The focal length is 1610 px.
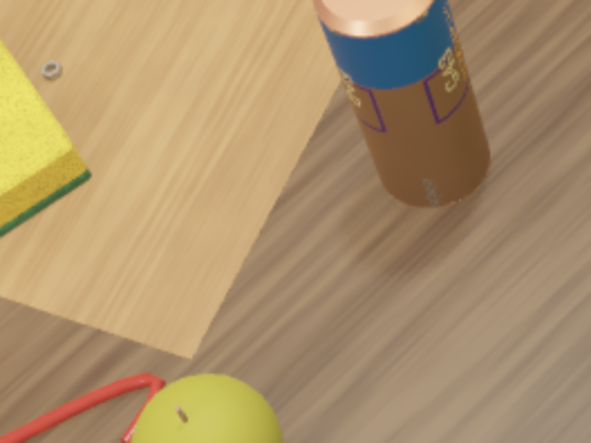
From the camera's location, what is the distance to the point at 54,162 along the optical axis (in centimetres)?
78.1

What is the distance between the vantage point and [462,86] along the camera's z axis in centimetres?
68.7

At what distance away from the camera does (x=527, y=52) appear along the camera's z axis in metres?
0.78

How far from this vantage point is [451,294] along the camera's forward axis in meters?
0.71

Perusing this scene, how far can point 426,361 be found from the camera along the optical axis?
0.70 meters

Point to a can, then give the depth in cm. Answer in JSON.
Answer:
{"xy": [404, 70], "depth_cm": 65.4}
